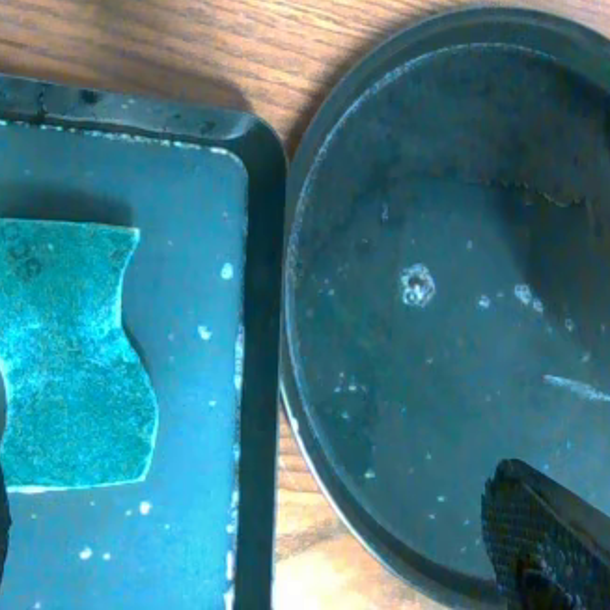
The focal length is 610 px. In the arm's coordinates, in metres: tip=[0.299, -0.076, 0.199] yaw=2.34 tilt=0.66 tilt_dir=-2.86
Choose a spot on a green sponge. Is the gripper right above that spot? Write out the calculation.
Green sponge: at (45, 263)
Going straight down, the gripper lands at: (101, 397)
Error right in the image ≈ -0.026 m
Error up in the image ≈ 0.058 m
Image right, in the arm's axes = (cos(yaw), sin(yaw)) = (cos(2.34), sin(2.34)) = (-0.696, 0.718)
Image up, in the arm's axes = (-sin(yaw), cos(yaw)) = (-0.718, -0.696)
Move = error right × image right + error up × image up = -0.026 × (-0.696, 0.718) + 0.058 × (-0.718, -0.696) = (-0.024, -0.059) m
Target = tip + move = (0.299, -0.076) + (-0.024, -0.059) = (0.275, -0.135) m
Length of the move = √((-0.024)² + (-0.059)²) = 0.064 m
Lined up (within 0.02 m)? 0.064 ≥ 0.02, so no
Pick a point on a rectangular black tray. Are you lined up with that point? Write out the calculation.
Rectangular black tray: at (8, 116)
Going straight down, the gripper lands at: (101, 397)
Error right in the image ≈ -0.046 m
Error up in the image ≈ 0.131 m
Image right, in the arm's axes = (cos(yaw), sin(yaw)) = (cos(2.34), sin(2.34)) = (-0.696, 0.718)
Image up, in the arm's axes = (-sin(yaw), cos(yaw)) = (-0.718, -0.696)
Move = error right × image right + error up × image up = -0.046 × (-0.696, 0.718) + 0.131 × (-0.718, -0.696) = (-0.062, -0.124) m
Target = tip + move = (0.299, -0.076) + (-0.062, -0.124) = (0.237, -0.200) m
Length of the move = √((-0.062)² + (-0.124)²) = 0.139 m
Lined up (within 0.02 m)? 0.139 ≥ 0.02, so no
